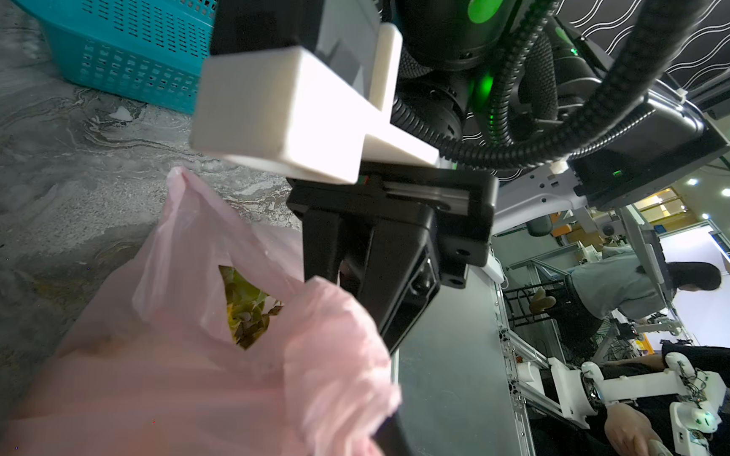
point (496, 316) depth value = 85.3cm
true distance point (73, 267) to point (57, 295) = 2.4cm
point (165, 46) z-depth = 39.5cm
